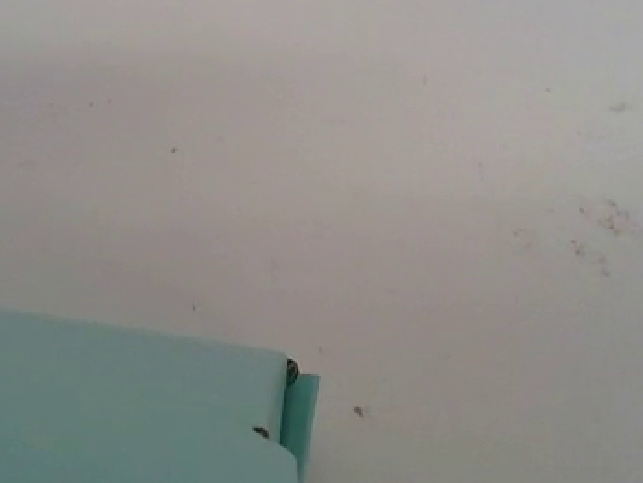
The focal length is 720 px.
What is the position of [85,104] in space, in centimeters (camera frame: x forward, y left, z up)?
(23.7, 7.9, 4.6)

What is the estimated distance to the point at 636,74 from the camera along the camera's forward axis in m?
0.26

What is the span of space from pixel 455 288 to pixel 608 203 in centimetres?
5.8

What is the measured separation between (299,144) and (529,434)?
11.1 cm

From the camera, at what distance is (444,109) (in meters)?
0.25

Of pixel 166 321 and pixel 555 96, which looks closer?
pixel 166 321

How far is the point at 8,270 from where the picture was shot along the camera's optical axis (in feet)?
0.68

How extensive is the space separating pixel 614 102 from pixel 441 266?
0.286 ft

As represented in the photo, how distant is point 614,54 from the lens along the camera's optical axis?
26.3 centimetres

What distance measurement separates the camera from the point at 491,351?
0.21 m

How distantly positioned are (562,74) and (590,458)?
12.9cm

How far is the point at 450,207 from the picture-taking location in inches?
9.03

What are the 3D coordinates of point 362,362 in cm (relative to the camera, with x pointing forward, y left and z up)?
(20.4, -1.1, -3.4)

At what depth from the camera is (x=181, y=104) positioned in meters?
0.24

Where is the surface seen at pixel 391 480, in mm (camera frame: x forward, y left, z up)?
(189, -18, -63)

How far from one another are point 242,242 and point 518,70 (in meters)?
0.11

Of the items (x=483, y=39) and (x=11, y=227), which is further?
(x=483, y=39)

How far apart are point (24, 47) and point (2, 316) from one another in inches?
4.04

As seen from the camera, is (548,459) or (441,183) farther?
(441,183)

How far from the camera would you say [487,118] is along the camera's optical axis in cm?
24.6

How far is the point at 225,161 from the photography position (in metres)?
0.23
